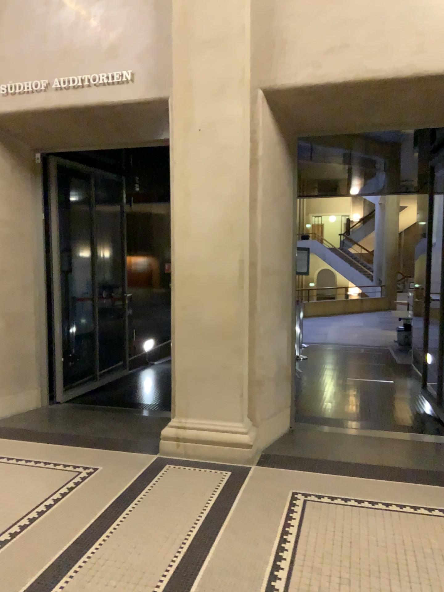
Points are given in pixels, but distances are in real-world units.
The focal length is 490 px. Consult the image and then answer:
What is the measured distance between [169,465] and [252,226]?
71.4 inches

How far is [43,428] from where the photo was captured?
13.9ft

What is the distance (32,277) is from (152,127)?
1877 mm

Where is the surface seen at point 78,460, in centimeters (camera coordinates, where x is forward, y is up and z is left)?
(360, -124, 104)

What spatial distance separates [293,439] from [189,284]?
5.00 feet

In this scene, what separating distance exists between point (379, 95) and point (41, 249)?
332cm

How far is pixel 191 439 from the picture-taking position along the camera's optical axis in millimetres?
3701

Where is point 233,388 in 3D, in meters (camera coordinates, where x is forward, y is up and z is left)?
(3.64, -0.73, -0.09)

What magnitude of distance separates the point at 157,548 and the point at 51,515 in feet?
2.35

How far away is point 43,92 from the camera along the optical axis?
412cm

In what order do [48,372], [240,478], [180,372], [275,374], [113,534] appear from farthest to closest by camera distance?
[48,372], [275,374], [180,372], [240,478], [113,534]

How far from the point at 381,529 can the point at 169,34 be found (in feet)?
12.0

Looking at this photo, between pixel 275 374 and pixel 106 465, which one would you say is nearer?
pixel 106 465

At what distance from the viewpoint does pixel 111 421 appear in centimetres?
448

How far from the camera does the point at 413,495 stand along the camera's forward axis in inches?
121

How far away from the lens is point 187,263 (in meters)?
3.69

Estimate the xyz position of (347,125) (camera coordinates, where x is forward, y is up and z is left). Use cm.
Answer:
(390, 130, -99)

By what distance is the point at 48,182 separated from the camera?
4855 millimetres

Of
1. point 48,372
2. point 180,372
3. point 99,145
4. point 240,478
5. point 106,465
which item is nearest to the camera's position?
point 240,478

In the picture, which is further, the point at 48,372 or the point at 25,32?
the point at 48,372

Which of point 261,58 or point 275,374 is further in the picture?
point 275,374

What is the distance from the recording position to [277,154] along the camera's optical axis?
13.0ft

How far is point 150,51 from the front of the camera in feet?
12.7
